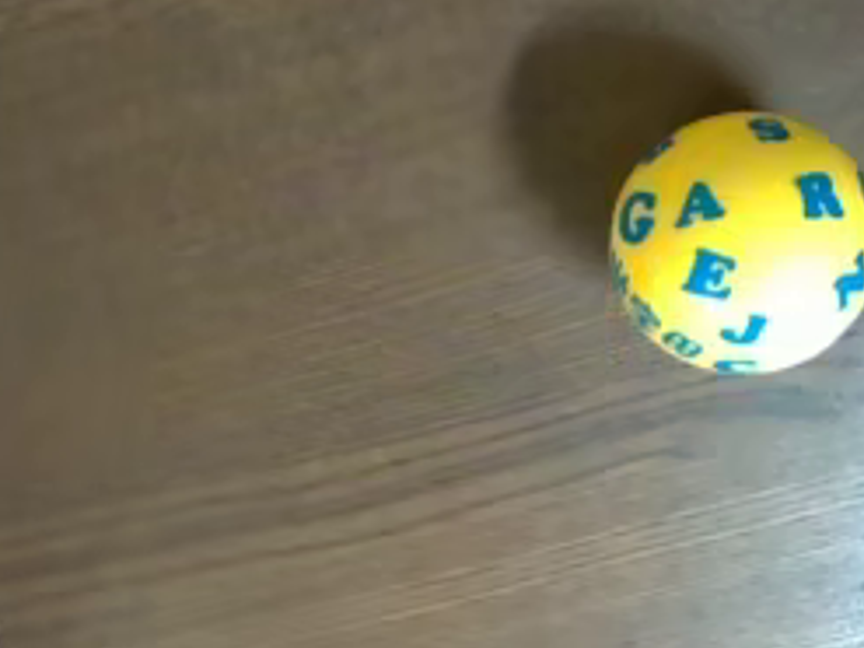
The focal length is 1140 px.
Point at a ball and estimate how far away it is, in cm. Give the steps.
Position in the image: (750, 236)
Opposite edges: (746, 113), (746, 373)
Apparent size = 373 - 113 = 260 px
Real size ≈ 6.2 cm
Distance = focal length * real size / apparent size = 1140 * 6.2 / 260 = 27.2 cm
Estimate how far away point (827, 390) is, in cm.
32.9
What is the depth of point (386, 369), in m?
0.337
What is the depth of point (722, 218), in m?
0.263
